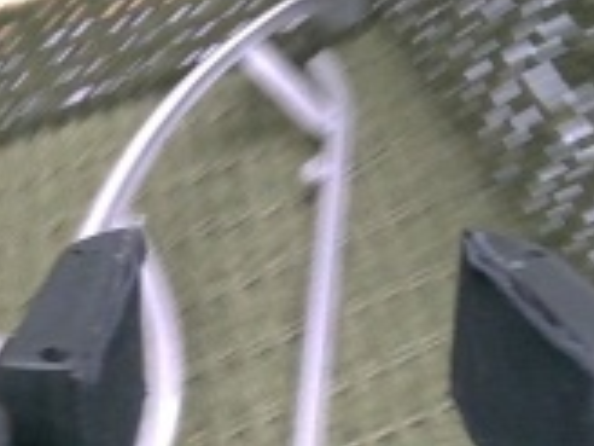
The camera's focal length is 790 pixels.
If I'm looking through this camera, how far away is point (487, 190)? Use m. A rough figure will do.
Roughly 0.32 m.
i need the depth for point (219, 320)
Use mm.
That's 293 mm.
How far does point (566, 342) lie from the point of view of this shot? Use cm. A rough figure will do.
It's roughly 8 cm from the lens.
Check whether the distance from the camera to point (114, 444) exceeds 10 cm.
No.
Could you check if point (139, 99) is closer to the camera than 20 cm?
No.
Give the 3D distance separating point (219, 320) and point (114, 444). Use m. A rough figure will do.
It's about 0.21 m.
